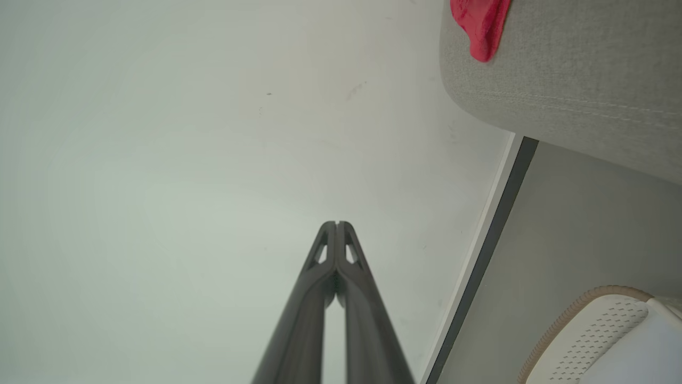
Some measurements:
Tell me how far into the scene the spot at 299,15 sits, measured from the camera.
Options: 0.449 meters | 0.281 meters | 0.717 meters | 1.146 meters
0.449 meters
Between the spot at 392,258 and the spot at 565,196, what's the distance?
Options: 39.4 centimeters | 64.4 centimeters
39.4 centimeters
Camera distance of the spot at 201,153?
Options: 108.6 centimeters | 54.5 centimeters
54.5 centimeters
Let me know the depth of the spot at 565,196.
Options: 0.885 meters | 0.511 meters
0.511 meters
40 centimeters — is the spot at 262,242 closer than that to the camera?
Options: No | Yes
No
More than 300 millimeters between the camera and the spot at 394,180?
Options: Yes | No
Yes
